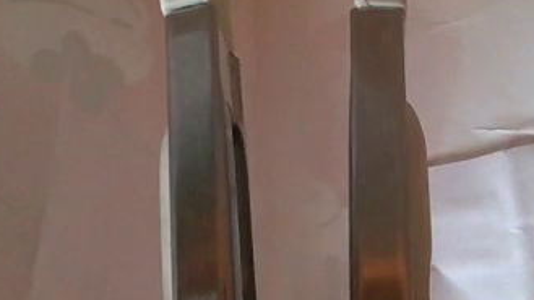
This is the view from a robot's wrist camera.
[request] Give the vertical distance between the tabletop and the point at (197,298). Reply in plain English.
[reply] Measured up from the tabletop, the point at (197,298) is at 15.9 cm.
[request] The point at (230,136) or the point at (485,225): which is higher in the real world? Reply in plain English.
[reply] The one that's higher is the point at (230,136).
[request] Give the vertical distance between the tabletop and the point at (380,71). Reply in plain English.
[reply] The point at (380,71) is 13.7 cm above the tabletop.
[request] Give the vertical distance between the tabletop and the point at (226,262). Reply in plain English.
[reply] The point at (226,262) is 15.5 cm above the tabletop.
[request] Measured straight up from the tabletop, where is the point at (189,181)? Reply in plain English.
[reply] Measured up from the tabletop, the point at (189,181) is at 15.6 cm.
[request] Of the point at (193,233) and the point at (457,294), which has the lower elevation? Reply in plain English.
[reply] Of the point at (193,233) and the point at (457,294), the point at (457,294) is lower.
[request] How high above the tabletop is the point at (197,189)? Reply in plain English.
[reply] The point at (197,189) is 15.5 cm above the tabletop.
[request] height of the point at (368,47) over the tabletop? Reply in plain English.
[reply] Relative to the tabletop, the height of the point at (368,47) is 13.7 cm.
